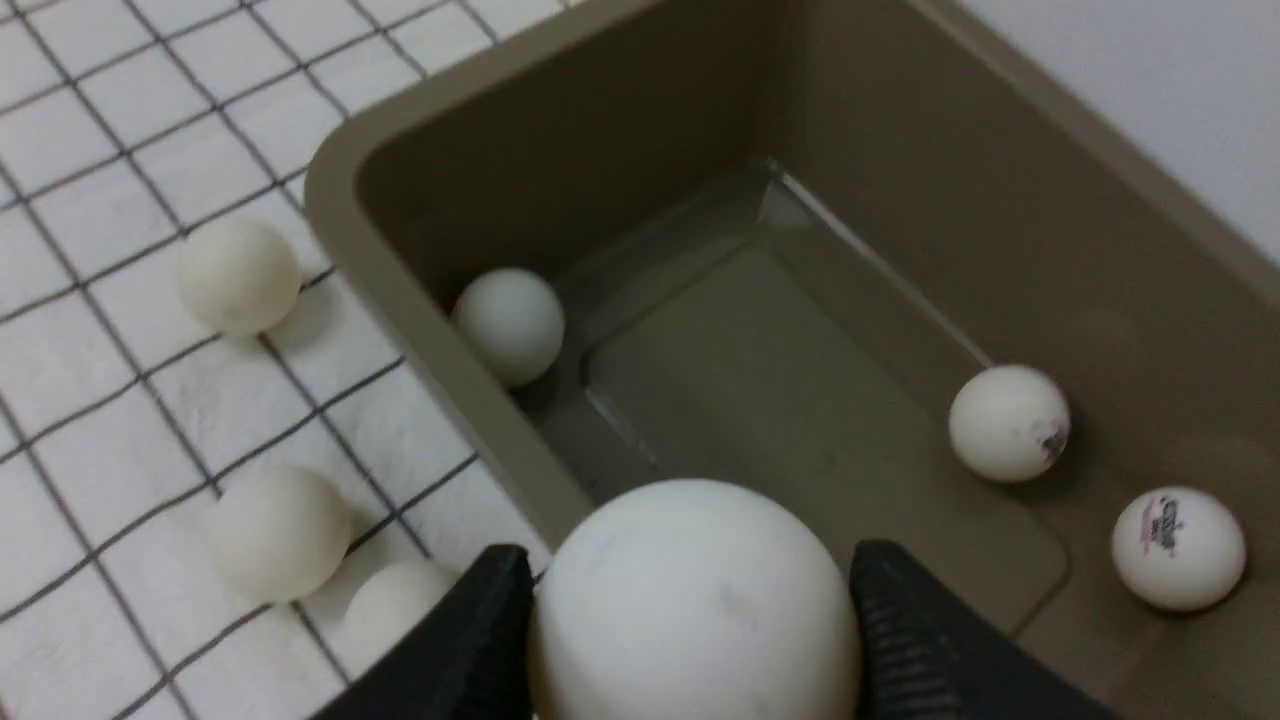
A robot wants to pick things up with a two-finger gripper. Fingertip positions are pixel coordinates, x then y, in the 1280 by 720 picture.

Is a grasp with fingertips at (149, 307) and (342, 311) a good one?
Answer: No

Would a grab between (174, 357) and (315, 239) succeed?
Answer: Yes

